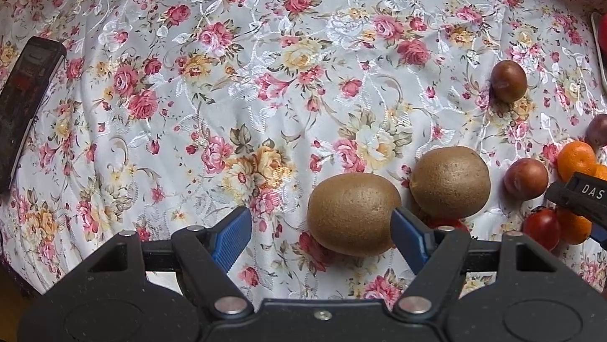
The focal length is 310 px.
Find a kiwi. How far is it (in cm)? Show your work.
Location: (350, 207)
Endpoints: (344, 253), (360, 173)
Apparent size = √((360 − 344)² + (253 − 173)²) = 82 px
Physical size ≈ 4.8 cm
Distance from the camera = focal length × physical size ÷ apparent size = 310 × 4.8 ÷ 82 = 18.1 cm
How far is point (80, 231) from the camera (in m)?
0.18
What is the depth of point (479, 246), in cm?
8.8
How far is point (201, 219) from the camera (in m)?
0.20
